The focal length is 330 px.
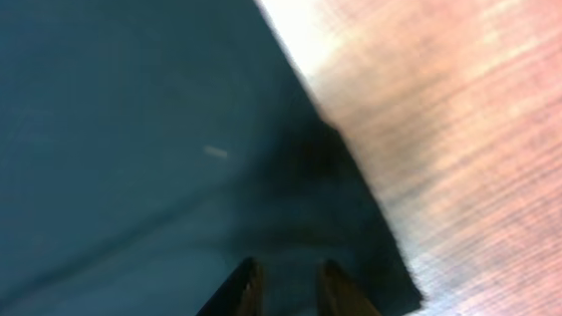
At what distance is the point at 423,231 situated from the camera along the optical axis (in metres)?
0.150

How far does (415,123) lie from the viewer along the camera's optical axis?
0.143m

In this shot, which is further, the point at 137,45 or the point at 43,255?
the point at 43,255

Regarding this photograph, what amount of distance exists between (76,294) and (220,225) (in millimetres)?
85

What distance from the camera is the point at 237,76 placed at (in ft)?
0.473

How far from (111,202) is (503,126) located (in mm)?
184

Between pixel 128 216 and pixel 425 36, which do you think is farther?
pixel 128 216

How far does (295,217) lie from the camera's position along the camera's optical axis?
0.152 meters

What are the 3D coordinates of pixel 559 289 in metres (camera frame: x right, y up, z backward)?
(0.132, -0.062, -0.150)

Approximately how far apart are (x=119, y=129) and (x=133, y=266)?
67 mm

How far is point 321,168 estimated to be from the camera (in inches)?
5.81

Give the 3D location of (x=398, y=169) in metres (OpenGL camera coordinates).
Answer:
(0.054, -0.005, -0.147)

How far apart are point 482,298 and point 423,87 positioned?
0.344ft

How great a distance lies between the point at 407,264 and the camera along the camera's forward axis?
15.3cm

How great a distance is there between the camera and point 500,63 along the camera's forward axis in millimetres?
137

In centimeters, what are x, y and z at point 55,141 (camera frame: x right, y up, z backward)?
(-10.6, 0.8, -15.5)

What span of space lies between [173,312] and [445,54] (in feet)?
0.581

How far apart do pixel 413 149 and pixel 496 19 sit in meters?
0.064

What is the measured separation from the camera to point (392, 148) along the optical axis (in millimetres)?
146

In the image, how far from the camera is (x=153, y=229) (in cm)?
15.8
